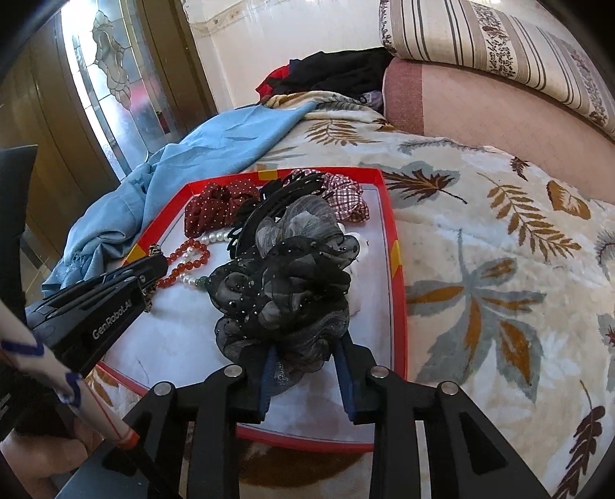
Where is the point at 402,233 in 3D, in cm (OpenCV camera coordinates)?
(9.3, -3.0, 20.8)

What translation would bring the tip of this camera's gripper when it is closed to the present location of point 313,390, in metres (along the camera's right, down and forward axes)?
(0.005, 0.040, 0.000)

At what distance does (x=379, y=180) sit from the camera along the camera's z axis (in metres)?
0.238

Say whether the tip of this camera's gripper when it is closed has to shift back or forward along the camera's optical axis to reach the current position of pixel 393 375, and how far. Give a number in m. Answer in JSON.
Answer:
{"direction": "back", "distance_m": 0.055}

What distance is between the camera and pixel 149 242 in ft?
0.774

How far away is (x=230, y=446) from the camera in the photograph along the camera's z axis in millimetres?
47

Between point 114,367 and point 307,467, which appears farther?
point 114,367

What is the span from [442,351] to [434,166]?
0.273m

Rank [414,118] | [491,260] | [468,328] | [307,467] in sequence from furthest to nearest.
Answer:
[414,118] → [491,260] → [468,328] → [307,467]

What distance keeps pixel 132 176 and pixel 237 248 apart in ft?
1.536

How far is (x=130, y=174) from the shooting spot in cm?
44.1

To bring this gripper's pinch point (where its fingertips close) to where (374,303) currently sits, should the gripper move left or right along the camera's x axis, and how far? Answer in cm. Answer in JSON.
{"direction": "right", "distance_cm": 5.0}

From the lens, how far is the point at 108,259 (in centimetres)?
25.4

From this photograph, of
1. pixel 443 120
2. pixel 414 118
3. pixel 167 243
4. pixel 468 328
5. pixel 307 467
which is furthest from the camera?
pixel 414 118

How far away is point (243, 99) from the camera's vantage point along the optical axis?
36.52 inches

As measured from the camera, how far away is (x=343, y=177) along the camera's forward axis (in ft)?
0.762

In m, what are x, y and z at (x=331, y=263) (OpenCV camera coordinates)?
(0.012, -0.001, 0.106)

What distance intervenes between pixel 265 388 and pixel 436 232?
0.668ft

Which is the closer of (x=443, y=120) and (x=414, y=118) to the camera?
(x=443, y=120)

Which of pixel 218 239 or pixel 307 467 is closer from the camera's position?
pixel 307 467

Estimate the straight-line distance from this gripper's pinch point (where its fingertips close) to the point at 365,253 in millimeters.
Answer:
95

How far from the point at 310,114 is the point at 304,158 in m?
0.205

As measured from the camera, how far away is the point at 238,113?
21.21 inches

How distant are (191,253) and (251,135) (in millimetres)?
367

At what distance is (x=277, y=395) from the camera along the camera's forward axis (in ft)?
0.425

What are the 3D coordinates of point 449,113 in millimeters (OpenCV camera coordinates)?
(314, -326, 356)

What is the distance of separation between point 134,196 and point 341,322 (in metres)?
0.378
